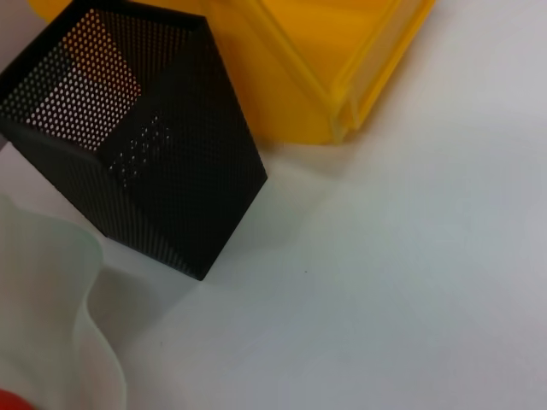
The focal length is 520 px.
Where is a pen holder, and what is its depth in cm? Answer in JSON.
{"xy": [128, 146], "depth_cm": 18.9}
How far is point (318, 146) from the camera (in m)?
0.30
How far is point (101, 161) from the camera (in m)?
0.18
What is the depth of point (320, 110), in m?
0.24
